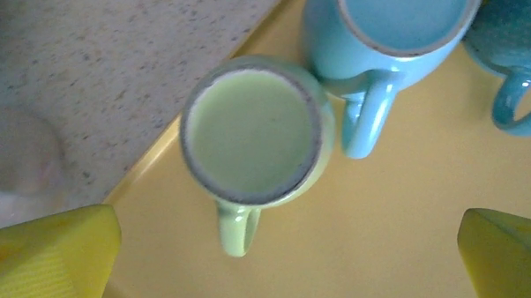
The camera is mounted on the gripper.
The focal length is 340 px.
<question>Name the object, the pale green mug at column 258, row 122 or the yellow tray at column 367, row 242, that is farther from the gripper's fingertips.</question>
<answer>yellow tray</answer>
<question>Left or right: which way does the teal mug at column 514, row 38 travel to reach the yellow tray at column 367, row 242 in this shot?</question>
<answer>left</answer>
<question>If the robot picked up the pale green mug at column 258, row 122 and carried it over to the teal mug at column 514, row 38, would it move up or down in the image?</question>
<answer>up</answer>
